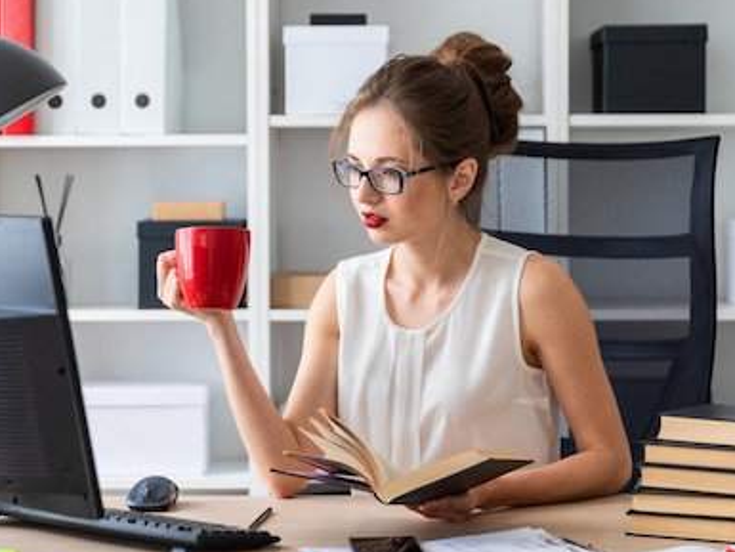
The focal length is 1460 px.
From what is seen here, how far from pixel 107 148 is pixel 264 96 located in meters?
0.49

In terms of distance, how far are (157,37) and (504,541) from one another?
187 centimetres

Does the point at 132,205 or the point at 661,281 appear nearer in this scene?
the point at 661,281

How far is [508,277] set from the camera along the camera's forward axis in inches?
82.1

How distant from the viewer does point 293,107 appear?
3.12 m

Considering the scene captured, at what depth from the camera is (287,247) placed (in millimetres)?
3415

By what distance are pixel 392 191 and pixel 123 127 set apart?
1.32 m

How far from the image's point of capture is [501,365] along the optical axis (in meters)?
2.06

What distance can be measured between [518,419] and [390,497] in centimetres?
60

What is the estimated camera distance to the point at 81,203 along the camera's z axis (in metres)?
3.40

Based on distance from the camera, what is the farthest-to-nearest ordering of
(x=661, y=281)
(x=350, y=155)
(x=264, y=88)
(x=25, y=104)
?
(x=264, y=88) → (x=661, y=281) → (x=350, y=155) → (x=25, y=104)

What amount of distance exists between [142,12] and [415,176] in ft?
4.35

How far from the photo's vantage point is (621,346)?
239 centimetres

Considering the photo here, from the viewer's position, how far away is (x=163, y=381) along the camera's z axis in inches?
134

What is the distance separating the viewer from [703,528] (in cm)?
156

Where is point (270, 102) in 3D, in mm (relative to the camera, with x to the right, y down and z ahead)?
(-212, -378, 3159)

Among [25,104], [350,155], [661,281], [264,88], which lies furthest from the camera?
[264,88]

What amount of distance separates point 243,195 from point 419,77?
1399mm

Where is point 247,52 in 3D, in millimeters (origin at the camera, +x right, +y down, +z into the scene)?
(-265, -492, 3200)

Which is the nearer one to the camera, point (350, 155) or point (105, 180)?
point (350, 155)

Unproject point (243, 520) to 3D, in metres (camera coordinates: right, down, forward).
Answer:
(-0.14, 0.28, 1.67)

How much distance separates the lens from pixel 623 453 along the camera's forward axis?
1913 mm

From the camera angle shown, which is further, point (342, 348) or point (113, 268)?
point (113, 268)
